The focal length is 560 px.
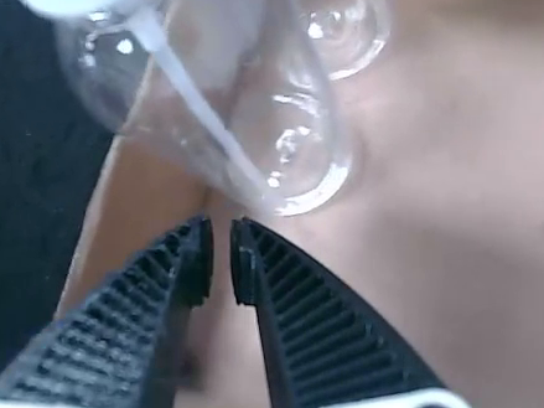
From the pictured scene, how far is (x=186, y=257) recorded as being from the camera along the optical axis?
0.12 meters

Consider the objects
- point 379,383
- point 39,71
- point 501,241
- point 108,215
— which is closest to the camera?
point 379,383

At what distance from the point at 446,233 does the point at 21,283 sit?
0.14 meters

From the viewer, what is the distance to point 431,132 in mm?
158

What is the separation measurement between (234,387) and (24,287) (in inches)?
3.21

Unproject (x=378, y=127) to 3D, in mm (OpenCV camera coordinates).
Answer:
(31, -22, 163)

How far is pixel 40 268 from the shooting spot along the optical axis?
190 millimetres

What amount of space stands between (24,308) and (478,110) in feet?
0.51

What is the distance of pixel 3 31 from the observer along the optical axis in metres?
0.21

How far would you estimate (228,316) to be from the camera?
0.17 metres

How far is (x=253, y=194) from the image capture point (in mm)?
166

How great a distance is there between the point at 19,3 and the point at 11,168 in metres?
0.07

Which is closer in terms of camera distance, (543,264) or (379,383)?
(379,383)

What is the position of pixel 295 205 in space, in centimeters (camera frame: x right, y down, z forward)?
(0.7, 0.0, 16.6)

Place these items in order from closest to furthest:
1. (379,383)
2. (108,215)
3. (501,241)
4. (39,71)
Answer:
(379,383) → (108,215) → (501,241) → (39,71)

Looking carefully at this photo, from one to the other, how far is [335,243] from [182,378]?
0.06 m

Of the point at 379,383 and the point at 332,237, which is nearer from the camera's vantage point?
the point at 379,383

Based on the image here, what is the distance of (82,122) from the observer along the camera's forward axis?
19.6cm

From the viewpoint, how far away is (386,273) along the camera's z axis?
156mm

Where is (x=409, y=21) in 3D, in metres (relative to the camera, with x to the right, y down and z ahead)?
(0.041, -0.054, 0.165)

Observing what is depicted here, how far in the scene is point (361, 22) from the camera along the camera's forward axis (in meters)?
0.17

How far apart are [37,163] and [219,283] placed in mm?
83

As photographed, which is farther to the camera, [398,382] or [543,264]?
[543,264]
